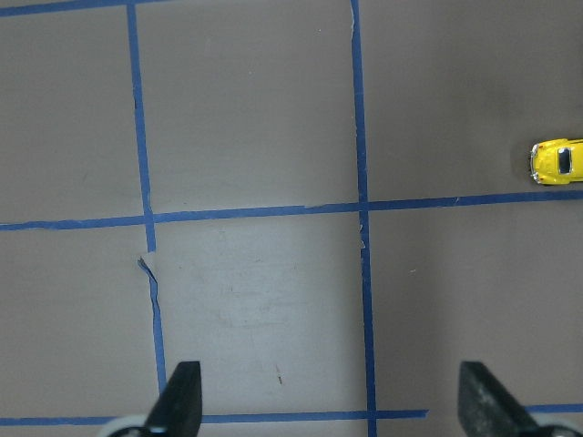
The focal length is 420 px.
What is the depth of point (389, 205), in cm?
46.7
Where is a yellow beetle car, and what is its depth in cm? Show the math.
Position in the image: (556, 158)
Opposite edges: (556, 139), (556, 184)
Span in the image = 184 - 139 = 45 px
Real span ≈ 4.6 cm
Depth = focal length · real span / span in the image = 420 · 4.6 / 45 = 42.9 cm
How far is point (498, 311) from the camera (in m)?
0.470
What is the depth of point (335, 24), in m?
0.454
